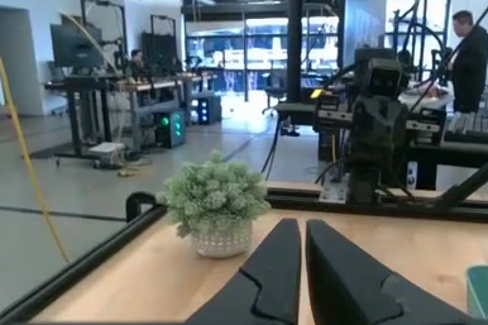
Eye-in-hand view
Give the horizontal offset in the image from the fingertips to the fuzzy pale-green potted plant. I need it in cm. Leave out the unit. Use signs: + is right.
Answer: -8.5
Estimate the distance between the camera and the fuzzy pale-green potted plant. I need it in cm. Leave out the unit.
Answer: 53.8
